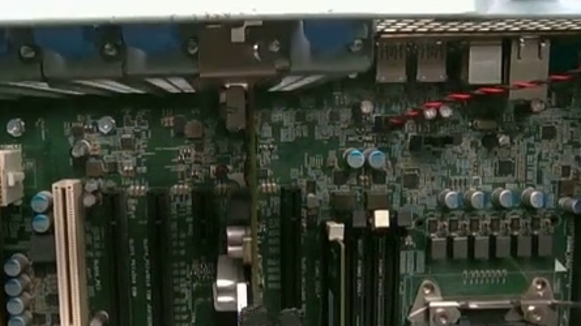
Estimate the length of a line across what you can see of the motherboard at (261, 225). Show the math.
Physical size ≈ 27.7 cm
Edge pixels: (2, 221), (578, 232)
Size in the image = √((578 − 2)² + (232 − 221)²) = 576 px
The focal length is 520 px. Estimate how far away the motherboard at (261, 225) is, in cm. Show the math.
Depth = focal length × physical size ÷ size in the image = 520 × 27.7 ÷ 576 = 25.0 cm
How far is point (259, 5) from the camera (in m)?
0.088
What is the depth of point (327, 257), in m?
0.240
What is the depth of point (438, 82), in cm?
23.3
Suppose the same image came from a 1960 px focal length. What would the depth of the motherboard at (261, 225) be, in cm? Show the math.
Depth = focal length × physical size ÷ size in the image = 1960 × 27.7 ÷ 576 = 94.3 cm
